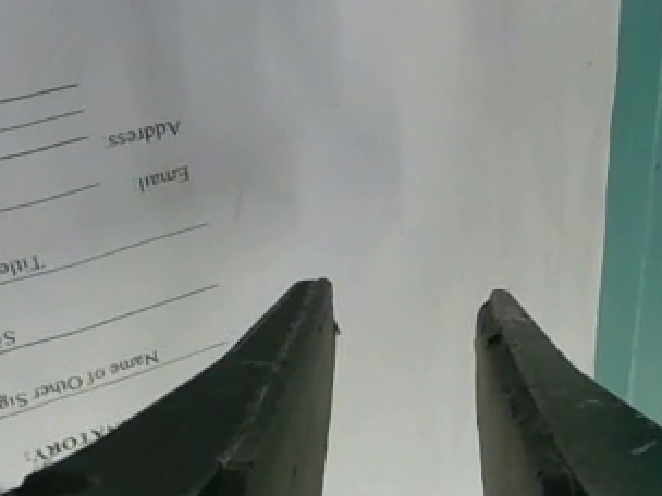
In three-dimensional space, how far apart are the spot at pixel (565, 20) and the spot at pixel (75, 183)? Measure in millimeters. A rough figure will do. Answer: ~101 millimetres
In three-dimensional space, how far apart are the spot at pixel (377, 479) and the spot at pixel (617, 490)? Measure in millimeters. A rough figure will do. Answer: ~159 millimetres
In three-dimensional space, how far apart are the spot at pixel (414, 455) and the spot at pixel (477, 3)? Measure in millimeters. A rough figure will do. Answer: ~110 millimetres
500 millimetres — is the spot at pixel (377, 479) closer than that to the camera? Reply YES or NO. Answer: YES
